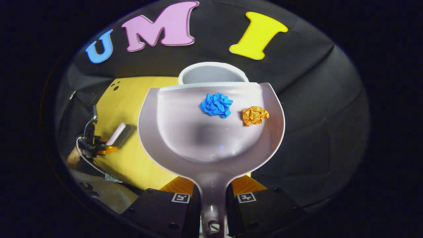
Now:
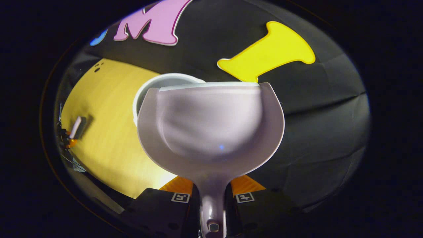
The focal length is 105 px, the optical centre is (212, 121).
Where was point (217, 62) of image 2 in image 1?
[229, 49]
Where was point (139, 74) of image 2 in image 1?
[163, 80]
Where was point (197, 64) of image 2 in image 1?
[215, 55]
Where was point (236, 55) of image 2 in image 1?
[240, 40]
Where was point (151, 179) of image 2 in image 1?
hidden
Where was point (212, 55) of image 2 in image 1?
[224, 44]
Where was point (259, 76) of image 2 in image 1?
[263, 50]
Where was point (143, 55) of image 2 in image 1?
[164, 60]
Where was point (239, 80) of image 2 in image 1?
[250, 58]
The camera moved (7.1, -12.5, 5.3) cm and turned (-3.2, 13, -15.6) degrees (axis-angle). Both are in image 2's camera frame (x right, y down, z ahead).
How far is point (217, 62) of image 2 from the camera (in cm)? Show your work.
Match in image 1: (229, 49)
Lens distortion: too large to triangulate
Estimated depth: about 27.6 cm
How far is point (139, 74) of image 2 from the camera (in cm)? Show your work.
Match in image 1: (163, 80)
Lens distortion: too large to triangulate
Estimated depth: about 45.3 cm
